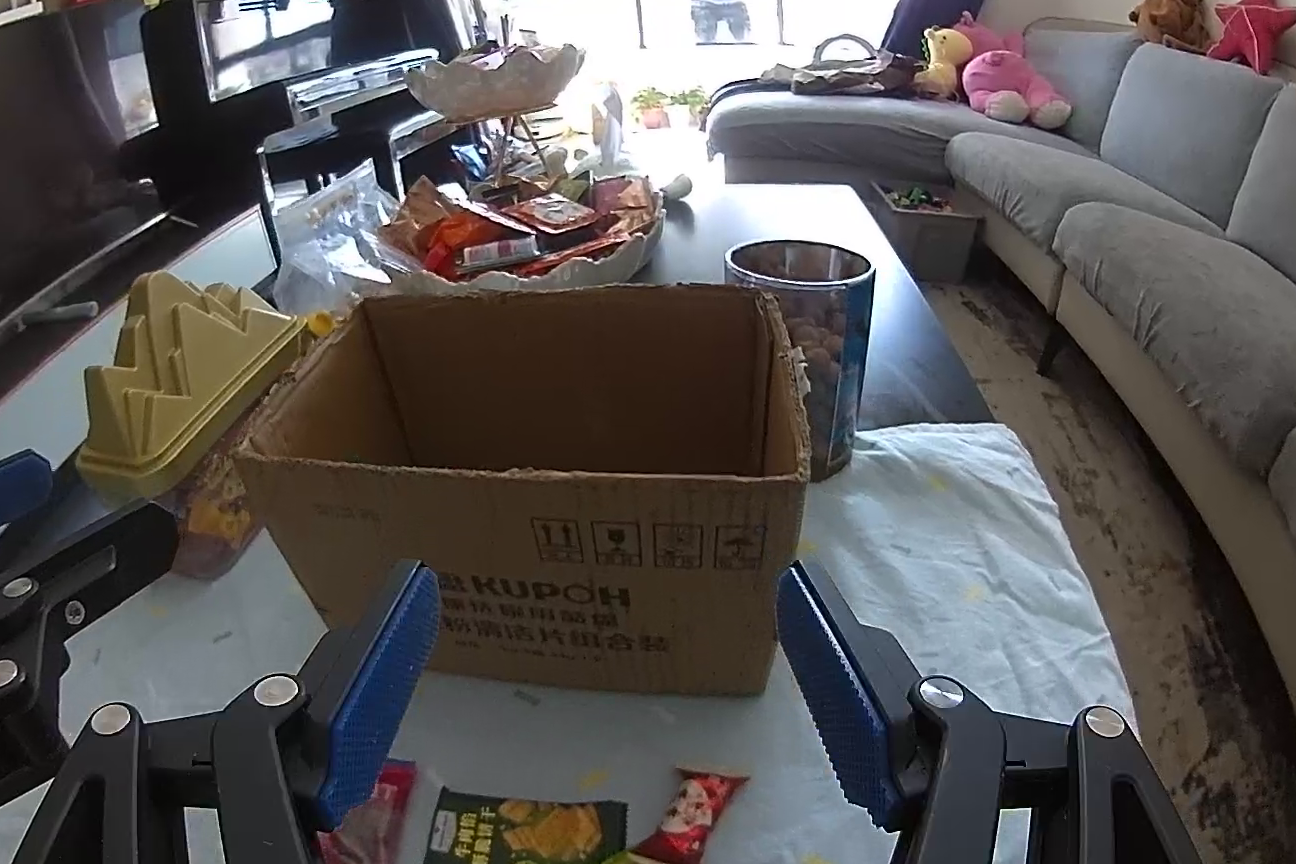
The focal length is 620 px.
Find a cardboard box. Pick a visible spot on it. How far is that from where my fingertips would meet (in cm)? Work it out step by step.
Where the fingertips would meet: pixel (614, 570), depth ≈ 12.9 cm
Cardboard box: pixel (607, 418), depth ≈ 36.3 cm
Ahead = object depth − fingertip depth = 36.3 − 12.9 = 23.4 cm
Right of the fingertips ≈ -0.2 cm
Down from the fingertips ≈ -2.6 cm
Straight-line distance = √(ahead² + right² + down²) = √(23.4² + (-0.2)² + (-2.6)²) = 23.5 cm
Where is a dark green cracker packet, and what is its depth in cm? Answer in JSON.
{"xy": [485, 842], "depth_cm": 21.4}
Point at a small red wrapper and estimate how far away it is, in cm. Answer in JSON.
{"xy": [674, 847], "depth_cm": 20.2}
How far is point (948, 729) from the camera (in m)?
0.064
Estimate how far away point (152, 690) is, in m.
0.278
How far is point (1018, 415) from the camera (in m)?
1.045
